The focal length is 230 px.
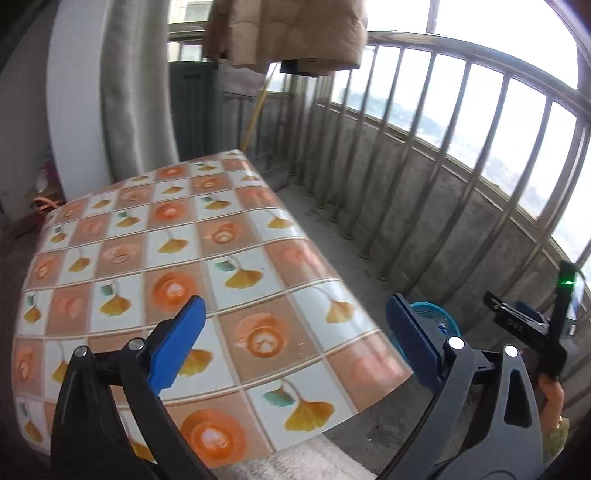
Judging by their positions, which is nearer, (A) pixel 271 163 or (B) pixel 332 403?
(B) pixel 332 403

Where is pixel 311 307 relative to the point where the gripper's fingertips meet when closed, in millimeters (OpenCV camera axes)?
(22, 58, 156)

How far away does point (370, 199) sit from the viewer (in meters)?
1.081

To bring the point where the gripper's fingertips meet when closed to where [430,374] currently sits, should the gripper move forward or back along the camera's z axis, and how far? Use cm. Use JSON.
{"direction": "back", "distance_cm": 7.0}

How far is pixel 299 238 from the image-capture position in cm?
39.1

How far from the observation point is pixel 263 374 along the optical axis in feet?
0.689

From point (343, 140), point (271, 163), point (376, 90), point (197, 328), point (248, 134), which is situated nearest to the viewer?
point (197, 328)

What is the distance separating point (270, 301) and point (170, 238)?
0.205 m

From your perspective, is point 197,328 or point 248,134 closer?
point 197,328

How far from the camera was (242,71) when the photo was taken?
105.9 cm

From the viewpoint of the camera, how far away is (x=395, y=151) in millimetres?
884

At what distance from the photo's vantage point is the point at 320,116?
1.291 meters

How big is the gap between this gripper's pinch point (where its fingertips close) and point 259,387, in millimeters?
145

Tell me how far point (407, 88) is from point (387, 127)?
0.218 metres

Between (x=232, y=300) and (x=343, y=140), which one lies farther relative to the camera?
(x=343, y=140)

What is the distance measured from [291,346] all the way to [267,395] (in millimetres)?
66

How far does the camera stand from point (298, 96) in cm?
142.9

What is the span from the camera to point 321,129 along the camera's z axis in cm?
128.9

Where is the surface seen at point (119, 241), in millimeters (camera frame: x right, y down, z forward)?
(-310, 10, 318)

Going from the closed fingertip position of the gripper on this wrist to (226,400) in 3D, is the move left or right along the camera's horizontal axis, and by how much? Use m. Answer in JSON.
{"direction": "left", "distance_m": 0.068}

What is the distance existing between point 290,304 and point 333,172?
3.707 feet

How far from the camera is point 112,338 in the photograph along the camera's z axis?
19.4 cm

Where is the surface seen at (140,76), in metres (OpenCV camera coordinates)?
(-0.613, -0.636, 0.575)

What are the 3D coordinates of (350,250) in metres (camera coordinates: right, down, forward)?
(0.277, 0.069, 1.108)

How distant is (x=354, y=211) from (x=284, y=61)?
813mm

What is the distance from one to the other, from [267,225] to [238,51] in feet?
2.317

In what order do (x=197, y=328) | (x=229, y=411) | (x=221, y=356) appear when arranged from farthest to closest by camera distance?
(x=221, y=356) > (x=229, y=411) > (x=197, y=328)
